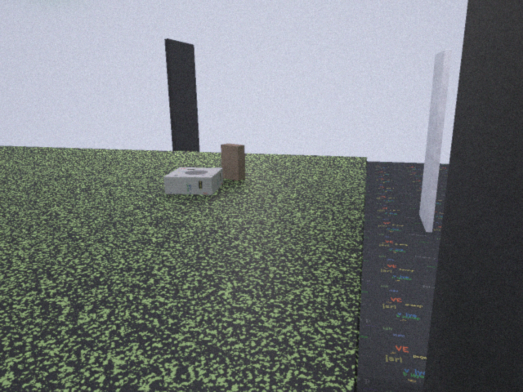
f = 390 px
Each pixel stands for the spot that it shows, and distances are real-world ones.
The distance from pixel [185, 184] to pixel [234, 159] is 5.7 in.
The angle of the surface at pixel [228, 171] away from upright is 0 degrees.
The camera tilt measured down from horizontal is 15 degrees.
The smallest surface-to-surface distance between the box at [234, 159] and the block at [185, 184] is 1.5 in.
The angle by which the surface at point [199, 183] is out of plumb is 0 degrees.
